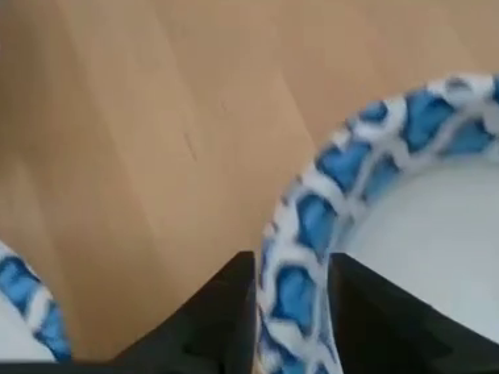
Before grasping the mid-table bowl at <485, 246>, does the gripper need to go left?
Nope.
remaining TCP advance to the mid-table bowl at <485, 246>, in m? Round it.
0.08 metres.
